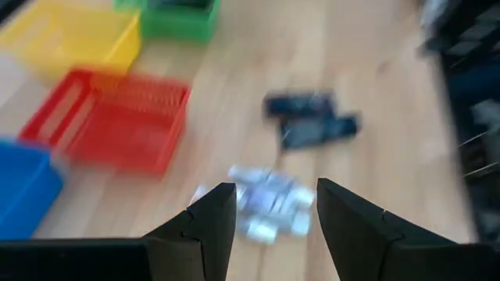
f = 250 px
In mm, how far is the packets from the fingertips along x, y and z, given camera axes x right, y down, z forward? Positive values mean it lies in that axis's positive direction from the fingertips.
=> (63, -42, 208)
